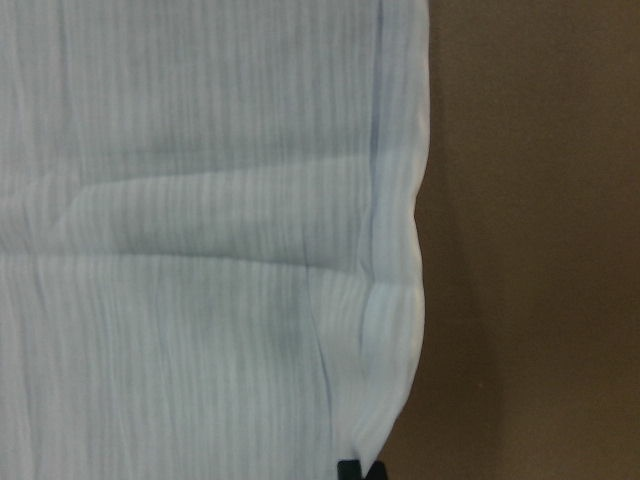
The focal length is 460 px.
Estimate how far from the lens the point at [177, 404] is. Measure in m. Number only.
0.179

What distance separates the point at [113, 111] from the camera, in m? Number only.
0.172

Between the point at [418, 154] and the point at [73, 452], which is nearer the lens?
point at [418, 154]

How far is the point at [601, 53] to the point at [177, 404], in m? Number only.
0.200

What's the depth to the point at [601, 53], in m? Number only.
0.158

Give me the direct distance from the point at [113, 111] to the point at [418, 154]. Measure in m. Number only.
0.113

Tell me the distance from the camera to the point at [73, 173]. Measure in m. Number only.
0.175

